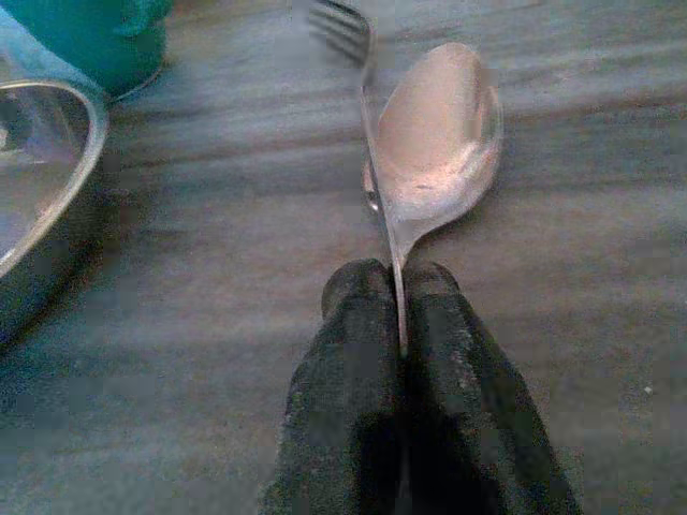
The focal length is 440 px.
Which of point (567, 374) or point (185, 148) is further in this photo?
point (185, 148)

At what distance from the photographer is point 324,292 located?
10.8cm

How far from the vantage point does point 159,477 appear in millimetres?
96

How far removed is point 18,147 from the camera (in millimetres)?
185

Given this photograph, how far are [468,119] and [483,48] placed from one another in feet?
0.218

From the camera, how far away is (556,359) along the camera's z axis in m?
0.094

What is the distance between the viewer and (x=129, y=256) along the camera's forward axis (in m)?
0.142

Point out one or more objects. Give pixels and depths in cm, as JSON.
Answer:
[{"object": "fork", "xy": [345, 28], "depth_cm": 21.9}, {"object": "spoon", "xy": [439, 138], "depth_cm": 13.8}]

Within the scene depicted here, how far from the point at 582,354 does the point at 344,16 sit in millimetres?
207

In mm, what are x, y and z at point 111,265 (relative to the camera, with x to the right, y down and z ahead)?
(-76, 5, 141)

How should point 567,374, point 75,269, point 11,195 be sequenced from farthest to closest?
point 11,195 → point 75,269 → point 567,374

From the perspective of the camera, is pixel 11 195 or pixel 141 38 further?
pixel 141 38

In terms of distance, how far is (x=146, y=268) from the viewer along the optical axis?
137mm

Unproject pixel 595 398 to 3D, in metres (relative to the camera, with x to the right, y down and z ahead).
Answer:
(0.051, 0.030, 0.088)

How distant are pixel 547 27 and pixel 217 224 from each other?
0.163 metres

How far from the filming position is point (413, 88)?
149mm

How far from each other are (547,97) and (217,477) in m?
0.157

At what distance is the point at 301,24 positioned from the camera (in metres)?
0.236
